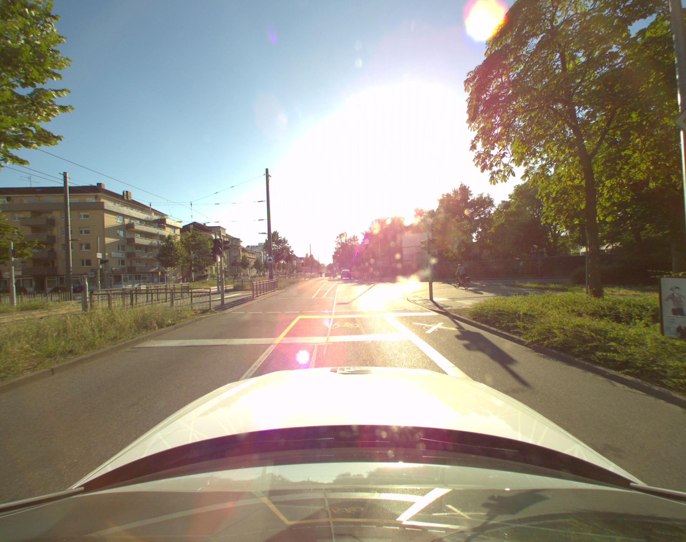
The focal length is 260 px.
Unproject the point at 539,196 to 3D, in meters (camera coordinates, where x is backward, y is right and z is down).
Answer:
(-7.95, 5.93, -2.22)

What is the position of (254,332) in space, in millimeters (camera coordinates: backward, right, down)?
(-6640, -2406, 1608)

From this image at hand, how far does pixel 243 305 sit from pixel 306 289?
1015 centimetres

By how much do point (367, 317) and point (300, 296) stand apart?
8184mm

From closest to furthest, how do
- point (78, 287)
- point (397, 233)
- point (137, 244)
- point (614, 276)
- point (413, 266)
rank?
1. point (78, 287)
2. point (614, 276)
3. point (413, 266)
4. point (137, 244)
5. point (397, 233)

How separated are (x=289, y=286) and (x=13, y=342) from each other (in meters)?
20.0

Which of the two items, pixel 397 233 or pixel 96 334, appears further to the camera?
pixel 397 233

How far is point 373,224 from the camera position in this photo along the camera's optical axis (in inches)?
2953

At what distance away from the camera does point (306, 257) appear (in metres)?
59.8

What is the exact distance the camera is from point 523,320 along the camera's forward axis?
5873 mm

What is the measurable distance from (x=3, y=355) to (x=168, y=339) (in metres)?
2.43

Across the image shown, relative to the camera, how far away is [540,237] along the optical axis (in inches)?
1208

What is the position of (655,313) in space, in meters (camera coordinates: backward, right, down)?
(-3.79, 4.55, 0.64)

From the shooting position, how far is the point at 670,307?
3.64m

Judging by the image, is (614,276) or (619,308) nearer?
(619,308)

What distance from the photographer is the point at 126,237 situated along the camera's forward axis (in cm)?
4976

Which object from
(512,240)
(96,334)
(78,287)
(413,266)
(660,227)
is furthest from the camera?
(413,266)

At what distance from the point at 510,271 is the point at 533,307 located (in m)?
30.2

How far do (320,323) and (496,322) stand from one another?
15.6ft

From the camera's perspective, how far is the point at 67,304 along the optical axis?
15654 mm

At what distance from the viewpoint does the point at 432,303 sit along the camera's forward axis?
37.1 ft

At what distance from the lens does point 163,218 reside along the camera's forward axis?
5865 centimetres

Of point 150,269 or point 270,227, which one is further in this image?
point 150,269
